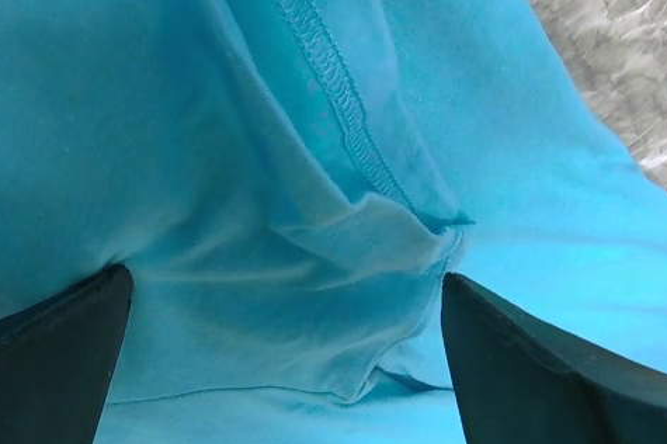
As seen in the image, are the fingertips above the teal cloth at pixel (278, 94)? No.
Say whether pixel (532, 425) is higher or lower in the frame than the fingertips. Lower.
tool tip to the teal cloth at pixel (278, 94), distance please About 5.0 centimeters.
